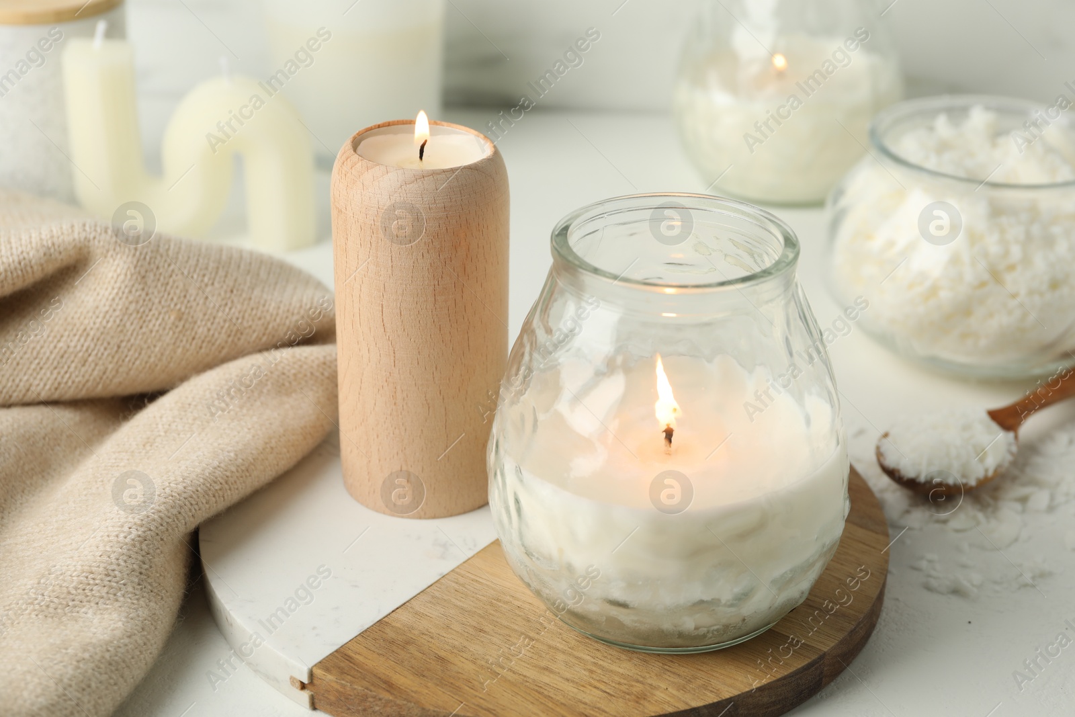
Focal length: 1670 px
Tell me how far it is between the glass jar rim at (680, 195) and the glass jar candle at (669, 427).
about 0.069m
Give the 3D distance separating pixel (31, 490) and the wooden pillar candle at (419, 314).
about 0.126m
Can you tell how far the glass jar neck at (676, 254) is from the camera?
about 0.466m
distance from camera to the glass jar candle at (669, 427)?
about 0.427m
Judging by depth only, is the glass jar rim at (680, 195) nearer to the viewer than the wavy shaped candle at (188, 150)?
yes
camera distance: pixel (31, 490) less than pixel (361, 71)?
yes
